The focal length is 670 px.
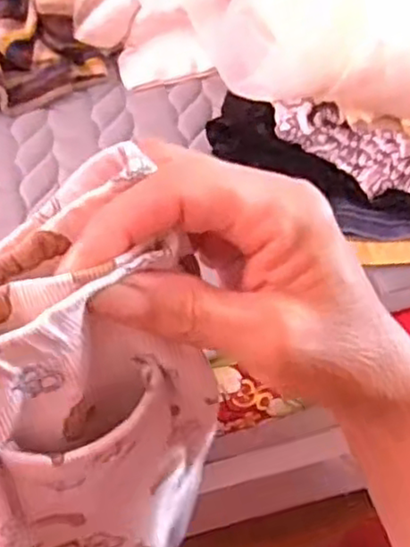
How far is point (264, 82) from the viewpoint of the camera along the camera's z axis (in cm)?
41.9

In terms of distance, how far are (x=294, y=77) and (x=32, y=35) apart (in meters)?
0.252

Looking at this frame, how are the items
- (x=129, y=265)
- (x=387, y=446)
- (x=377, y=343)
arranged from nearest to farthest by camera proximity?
(x=129, y=265) < (x=377, y=343) < (x=387, y=446)

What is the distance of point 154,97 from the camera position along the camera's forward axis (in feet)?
1.797

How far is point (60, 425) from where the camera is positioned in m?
0.225

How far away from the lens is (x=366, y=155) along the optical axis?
0.437 m

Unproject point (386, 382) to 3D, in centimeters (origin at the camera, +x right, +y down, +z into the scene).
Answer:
(6.4, 3.9, 22.9)

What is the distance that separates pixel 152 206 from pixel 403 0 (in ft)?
1.067

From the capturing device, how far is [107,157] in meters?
0.213

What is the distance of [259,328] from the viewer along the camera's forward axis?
0.673 ft

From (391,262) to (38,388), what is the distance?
29.6 centimetres

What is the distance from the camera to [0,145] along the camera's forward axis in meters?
0.525

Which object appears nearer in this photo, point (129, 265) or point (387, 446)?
point (129, 265)

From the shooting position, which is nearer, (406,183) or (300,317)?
(300,317)

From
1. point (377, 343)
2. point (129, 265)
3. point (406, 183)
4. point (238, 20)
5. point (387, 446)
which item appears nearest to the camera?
point (129, 265)

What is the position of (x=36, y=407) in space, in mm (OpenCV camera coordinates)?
(-56, 45, 218)

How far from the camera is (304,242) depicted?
20.8 cm

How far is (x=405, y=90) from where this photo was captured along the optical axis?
398 mm

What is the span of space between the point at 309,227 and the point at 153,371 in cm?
7.5

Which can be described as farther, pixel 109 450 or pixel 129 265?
pixel 109 450

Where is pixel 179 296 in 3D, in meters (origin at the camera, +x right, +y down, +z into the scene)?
(-0.008, 0.008, 0.208)

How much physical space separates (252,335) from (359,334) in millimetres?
39

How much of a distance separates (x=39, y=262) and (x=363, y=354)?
0.359ft
